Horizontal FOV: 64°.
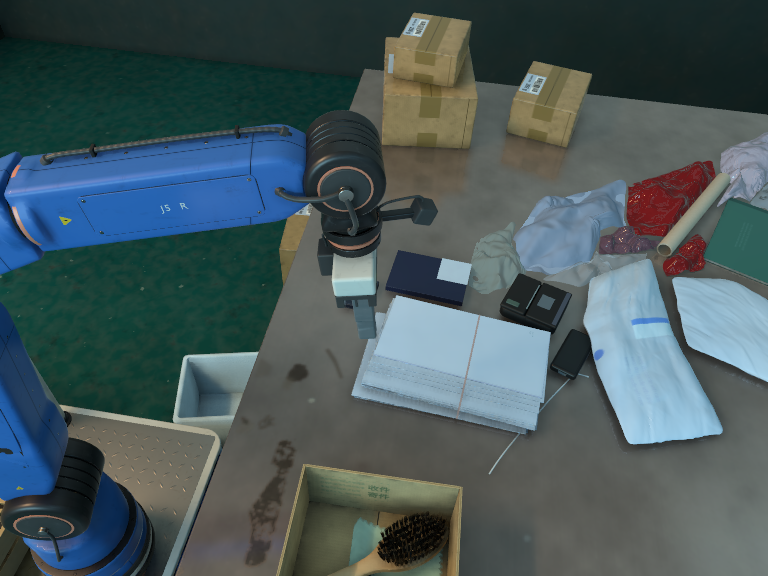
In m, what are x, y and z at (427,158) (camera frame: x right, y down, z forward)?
(0.106, -0.315, 1.486)

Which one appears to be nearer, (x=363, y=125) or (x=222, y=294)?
(x=363, y=125)

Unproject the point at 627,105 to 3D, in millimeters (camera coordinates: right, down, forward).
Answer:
(678, -508, 1701)

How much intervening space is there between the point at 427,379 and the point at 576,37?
8.604 feet

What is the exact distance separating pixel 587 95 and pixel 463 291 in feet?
2.938

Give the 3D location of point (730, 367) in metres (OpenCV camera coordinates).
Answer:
(0.615, 0.141, 1.084)

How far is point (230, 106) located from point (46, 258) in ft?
4.075

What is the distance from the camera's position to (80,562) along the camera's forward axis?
1131 millimetres

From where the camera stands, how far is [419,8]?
3.059 m

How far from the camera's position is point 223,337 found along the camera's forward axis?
6.867 feet

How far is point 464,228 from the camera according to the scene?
1313 mm

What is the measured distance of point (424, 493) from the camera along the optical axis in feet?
2.678

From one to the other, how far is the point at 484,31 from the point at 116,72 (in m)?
1.969

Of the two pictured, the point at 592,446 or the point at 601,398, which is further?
the point at 601,398

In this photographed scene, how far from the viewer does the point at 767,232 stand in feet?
4.381

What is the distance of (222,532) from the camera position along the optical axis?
849 mm

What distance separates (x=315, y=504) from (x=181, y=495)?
2.258ft

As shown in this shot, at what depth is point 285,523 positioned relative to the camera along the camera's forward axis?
86.1 cm

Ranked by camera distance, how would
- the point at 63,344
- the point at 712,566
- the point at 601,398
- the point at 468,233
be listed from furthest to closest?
the point at 63,344, the point at 468,233, the point at 601,398, the point at 712,566

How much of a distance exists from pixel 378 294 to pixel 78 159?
25.30 inches

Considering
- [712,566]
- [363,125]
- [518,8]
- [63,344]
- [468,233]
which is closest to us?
[363,125]

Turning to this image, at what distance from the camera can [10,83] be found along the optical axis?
3.179m

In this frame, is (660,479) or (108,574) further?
(108,574)
